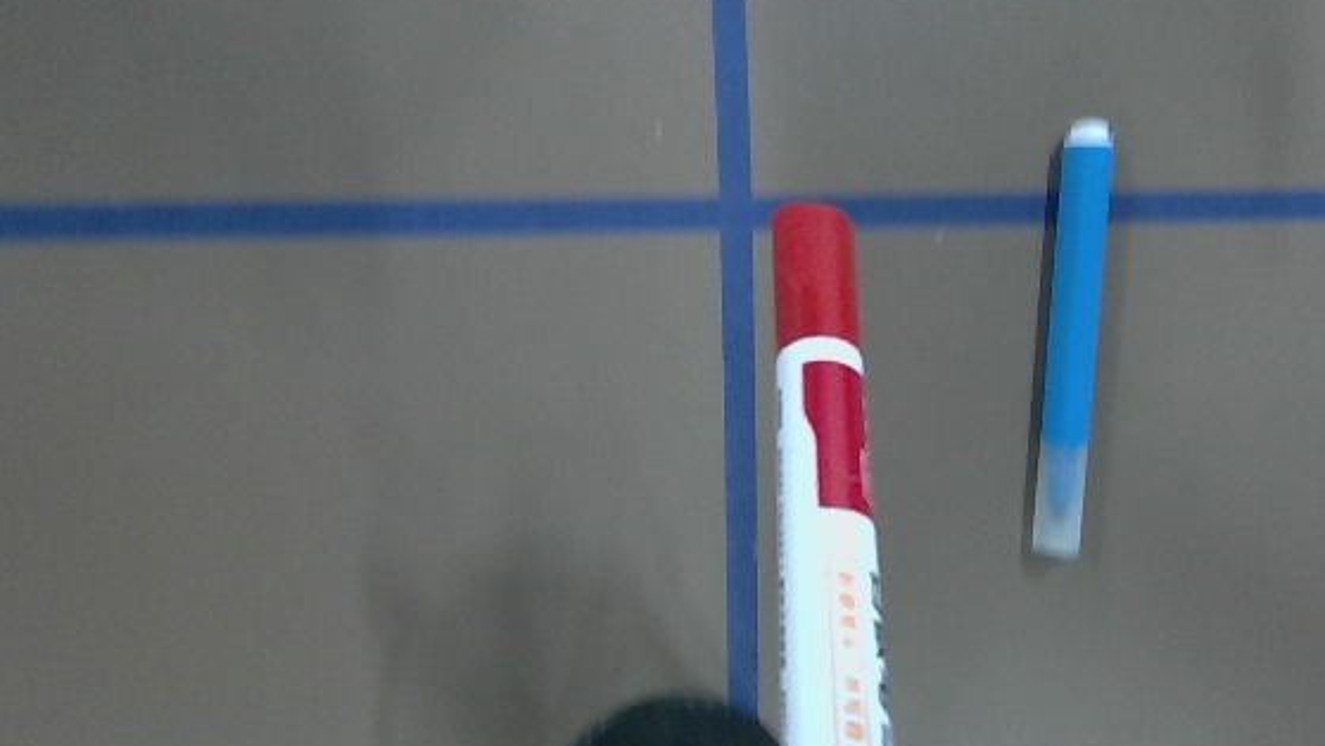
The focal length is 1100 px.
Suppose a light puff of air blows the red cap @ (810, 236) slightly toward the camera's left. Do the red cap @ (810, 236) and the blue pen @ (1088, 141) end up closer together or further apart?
further apart
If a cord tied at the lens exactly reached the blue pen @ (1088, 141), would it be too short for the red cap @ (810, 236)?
no
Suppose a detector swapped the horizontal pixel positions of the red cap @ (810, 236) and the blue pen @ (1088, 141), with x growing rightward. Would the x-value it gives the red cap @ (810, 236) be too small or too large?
too large
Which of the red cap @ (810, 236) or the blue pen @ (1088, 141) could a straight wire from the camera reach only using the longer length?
the blue pen
